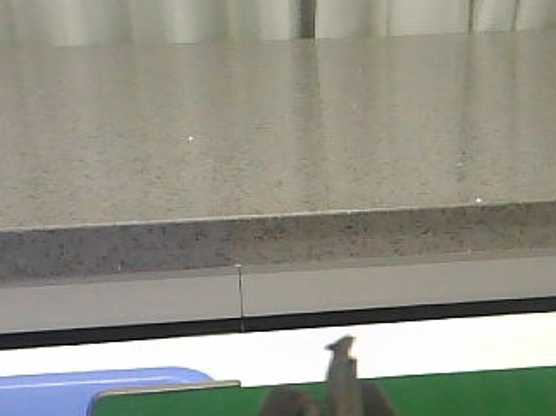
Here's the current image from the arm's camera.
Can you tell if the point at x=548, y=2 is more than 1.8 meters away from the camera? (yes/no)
no
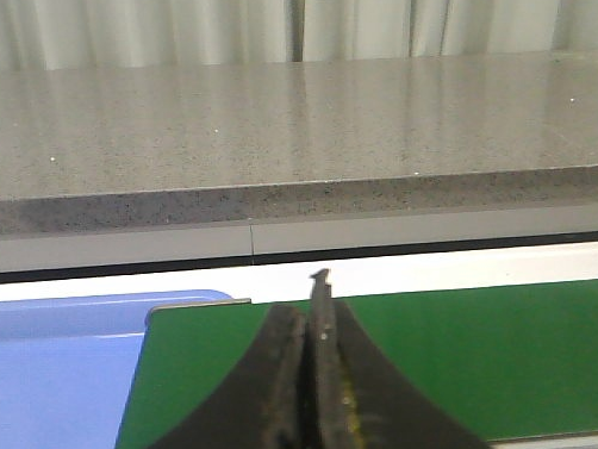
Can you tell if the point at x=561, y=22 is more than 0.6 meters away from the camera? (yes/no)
yes
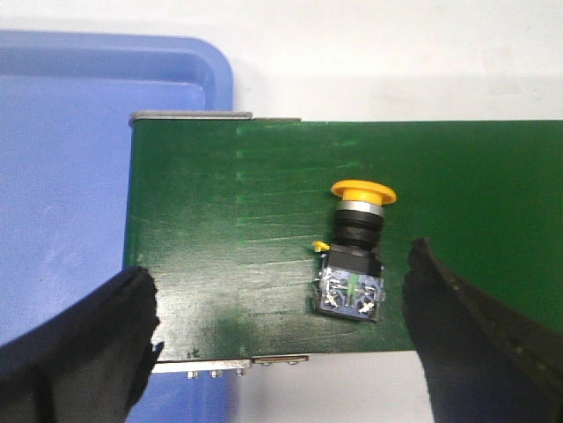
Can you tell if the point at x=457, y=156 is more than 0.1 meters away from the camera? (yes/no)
yes
